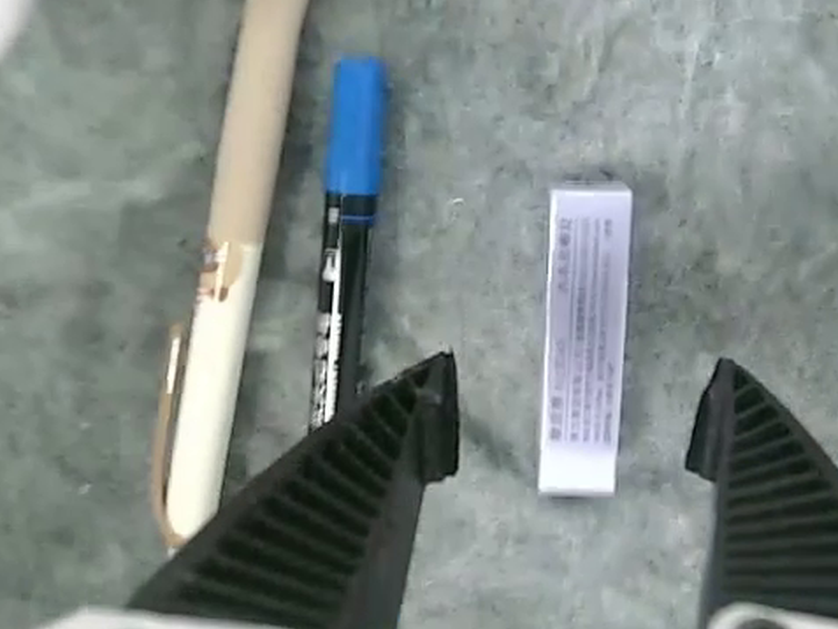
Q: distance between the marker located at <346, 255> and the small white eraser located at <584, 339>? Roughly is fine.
49 millimetres
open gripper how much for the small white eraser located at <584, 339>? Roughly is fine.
15 millimetres
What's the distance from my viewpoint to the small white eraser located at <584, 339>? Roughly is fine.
153 millimetres
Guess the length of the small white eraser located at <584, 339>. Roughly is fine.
62 millimetres
